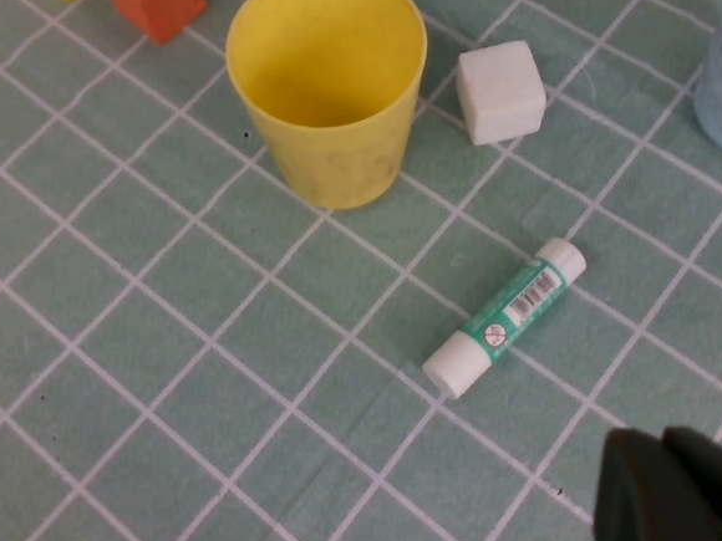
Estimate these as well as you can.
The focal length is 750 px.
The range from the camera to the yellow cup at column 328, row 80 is 39.2 centimeters.
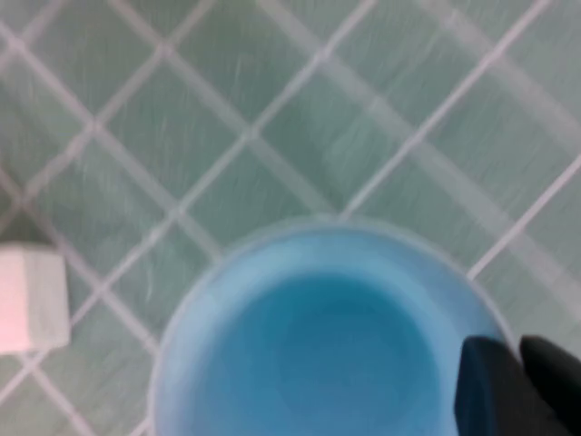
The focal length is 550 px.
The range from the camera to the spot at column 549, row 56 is 26.3 centimeters.
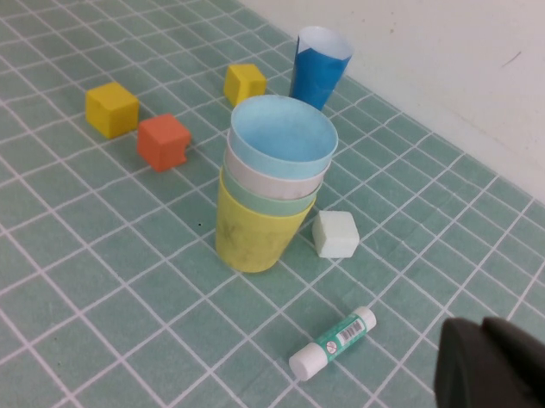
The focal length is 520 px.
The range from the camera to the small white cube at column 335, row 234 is 49.8 centimeters.
